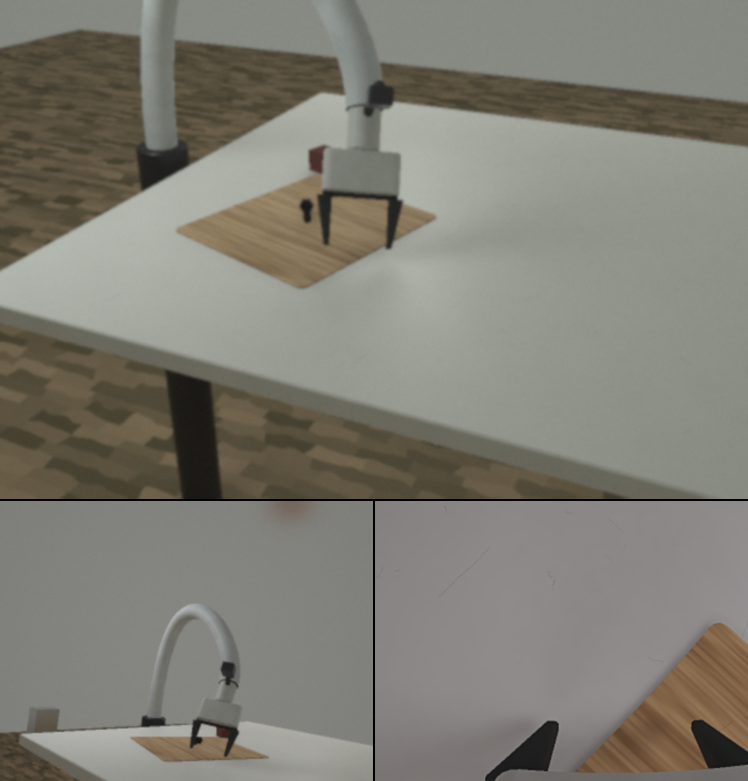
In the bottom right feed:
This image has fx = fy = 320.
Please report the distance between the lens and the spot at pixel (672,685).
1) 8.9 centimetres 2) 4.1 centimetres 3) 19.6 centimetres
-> 3
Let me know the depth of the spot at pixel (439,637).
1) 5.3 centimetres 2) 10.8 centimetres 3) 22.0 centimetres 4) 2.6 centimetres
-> 3
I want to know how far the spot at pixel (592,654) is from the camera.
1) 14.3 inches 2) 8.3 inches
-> 2
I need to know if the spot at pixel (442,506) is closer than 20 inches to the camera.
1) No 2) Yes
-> 2
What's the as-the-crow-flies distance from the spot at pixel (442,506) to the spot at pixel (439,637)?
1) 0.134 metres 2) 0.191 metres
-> 1
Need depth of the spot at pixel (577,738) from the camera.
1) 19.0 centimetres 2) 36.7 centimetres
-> 1
